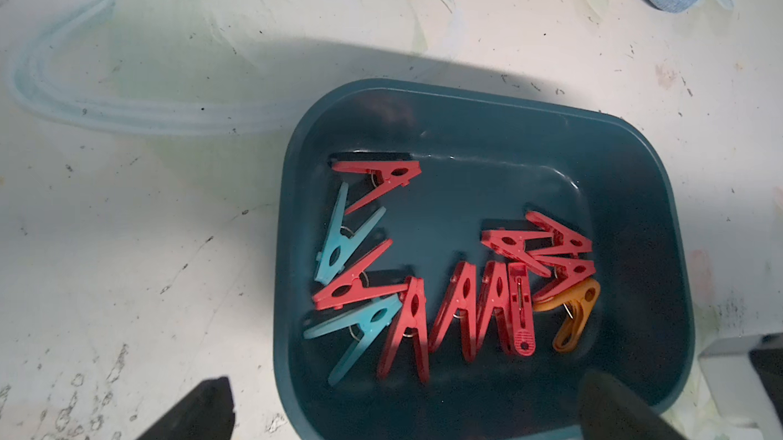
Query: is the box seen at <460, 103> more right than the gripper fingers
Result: yes
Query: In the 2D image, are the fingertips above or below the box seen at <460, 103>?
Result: below
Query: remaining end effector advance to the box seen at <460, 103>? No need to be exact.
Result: 14 centimeters
